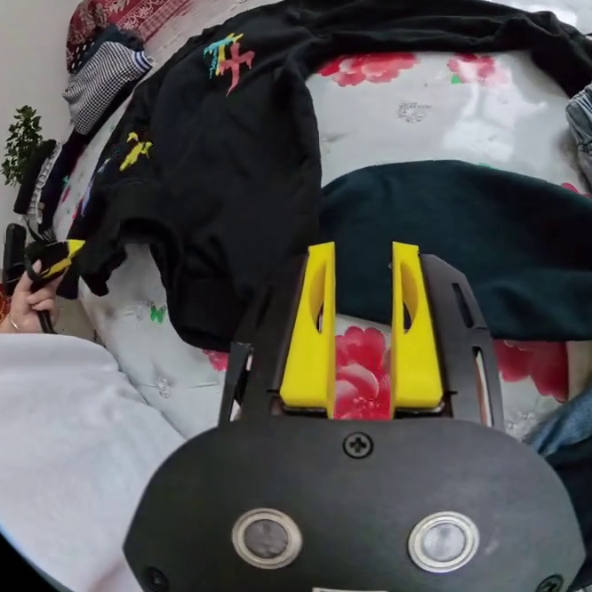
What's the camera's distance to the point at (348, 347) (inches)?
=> 8.7 inches or so.
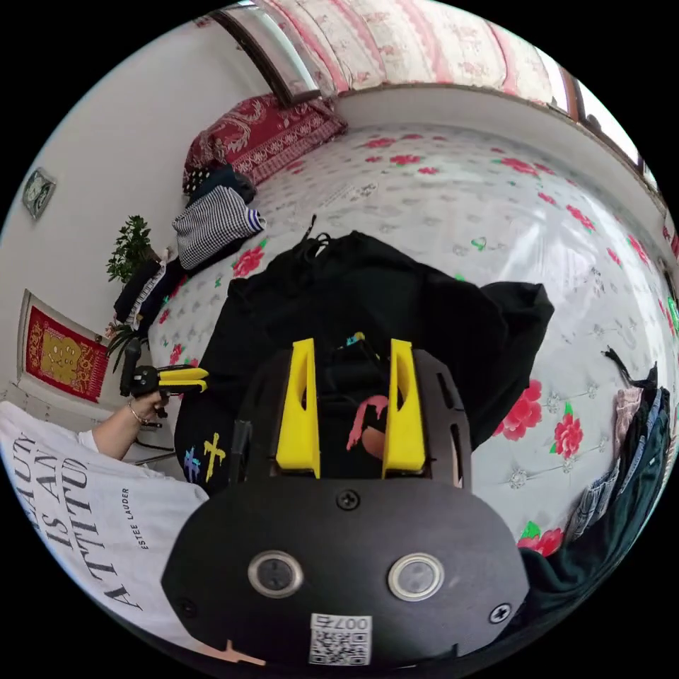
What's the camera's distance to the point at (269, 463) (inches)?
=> 2.3 inches or so.
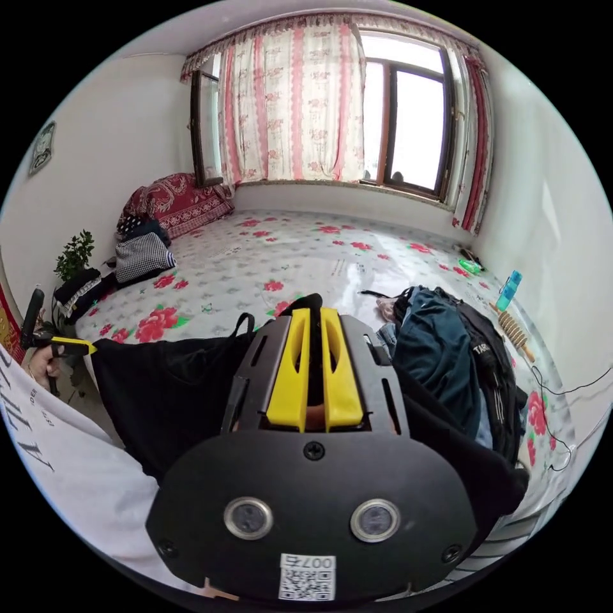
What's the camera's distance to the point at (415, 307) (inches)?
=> 21.1 inches or so.
